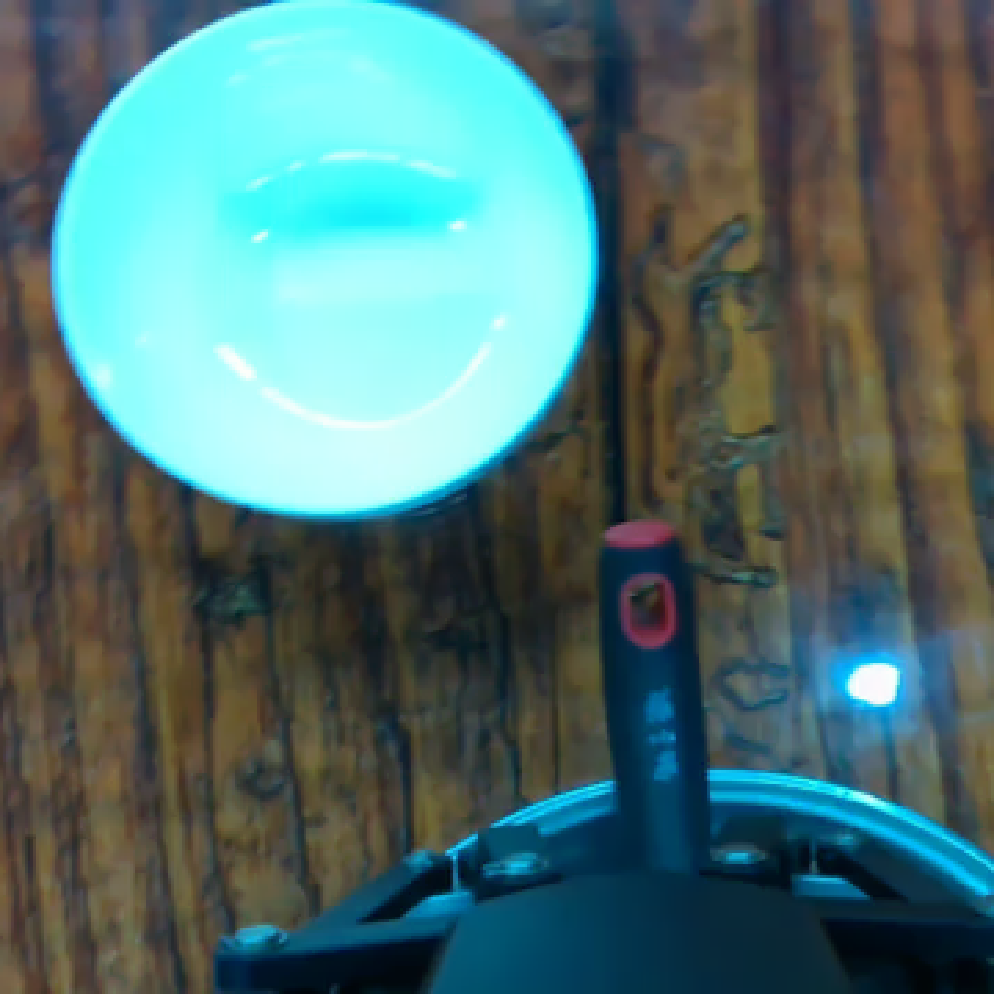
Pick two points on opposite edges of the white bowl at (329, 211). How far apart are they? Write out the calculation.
Real size ≈ 15.7 cm
Opposite edges: (53, 258), (595, 258)
Apparent size = 595 - 53 = 542 px
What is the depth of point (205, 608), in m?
0.424
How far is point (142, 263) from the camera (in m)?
0.389
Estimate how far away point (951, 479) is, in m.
0.448
